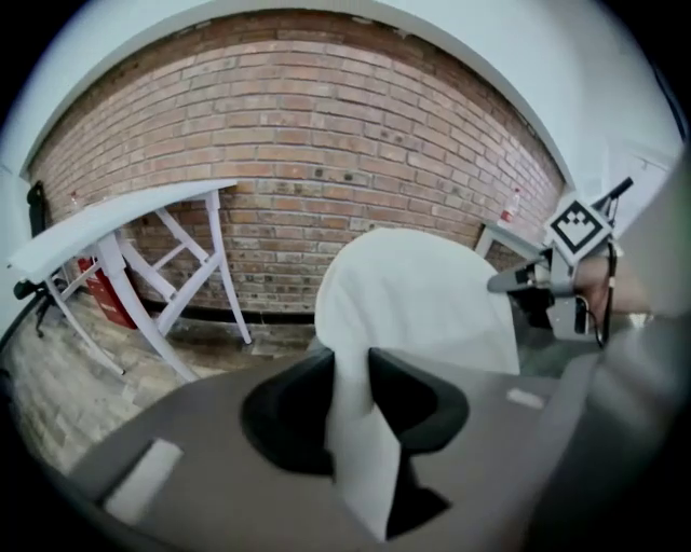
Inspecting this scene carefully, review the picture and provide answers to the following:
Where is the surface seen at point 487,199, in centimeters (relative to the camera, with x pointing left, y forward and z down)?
(-76.4, 68.1, -38.9)

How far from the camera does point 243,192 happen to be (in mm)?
509

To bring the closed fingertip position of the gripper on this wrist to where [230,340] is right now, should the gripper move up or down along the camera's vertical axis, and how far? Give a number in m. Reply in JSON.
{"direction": "down", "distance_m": 0.322}

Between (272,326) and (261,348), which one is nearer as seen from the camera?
(261,348)

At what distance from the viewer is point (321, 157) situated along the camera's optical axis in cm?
49.9

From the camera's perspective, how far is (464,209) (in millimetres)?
694

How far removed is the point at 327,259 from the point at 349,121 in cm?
55.0

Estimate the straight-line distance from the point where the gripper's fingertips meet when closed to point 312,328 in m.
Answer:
0.88

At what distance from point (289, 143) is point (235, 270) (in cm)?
57.7

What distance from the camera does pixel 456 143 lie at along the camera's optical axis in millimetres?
515

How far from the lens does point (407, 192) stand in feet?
2.02

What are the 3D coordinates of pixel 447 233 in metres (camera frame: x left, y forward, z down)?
(-0.520, 0.754, -0.196)

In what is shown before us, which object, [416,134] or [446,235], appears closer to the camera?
[416,134]

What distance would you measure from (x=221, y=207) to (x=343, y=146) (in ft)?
1.68

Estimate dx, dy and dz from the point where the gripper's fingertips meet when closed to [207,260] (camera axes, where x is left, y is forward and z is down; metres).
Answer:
(0.431, 0.299, -0.087)

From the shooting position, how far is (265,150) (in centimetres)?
44.9

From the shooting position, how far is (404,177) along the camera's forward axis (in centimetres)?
57.9

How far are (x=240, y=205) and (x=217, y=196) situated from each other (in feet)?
0.45

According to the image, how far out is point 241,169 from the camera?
46.5cm

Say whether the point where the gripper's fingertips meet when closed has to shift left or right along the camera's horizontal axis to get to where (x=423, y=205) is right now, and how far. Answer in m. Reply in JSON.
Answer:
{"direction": "right", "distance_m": 0.332}

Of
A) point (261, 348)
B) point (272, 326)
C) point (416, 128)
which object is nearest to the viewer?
point (416, 128)

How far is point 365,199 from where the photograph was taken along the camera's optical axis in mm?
608

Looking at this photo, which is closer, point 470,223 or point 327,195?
point 327,195

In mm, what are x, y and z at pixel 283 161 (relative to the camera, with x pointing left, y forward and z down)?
(220, 482, -383)

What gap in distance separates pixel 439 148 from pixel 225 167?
83.6 centimetres

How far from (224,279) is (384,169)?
2.424 feet

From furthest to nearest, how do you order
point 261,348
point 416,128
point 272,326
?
point 272,326
point 261,348
point 416,128
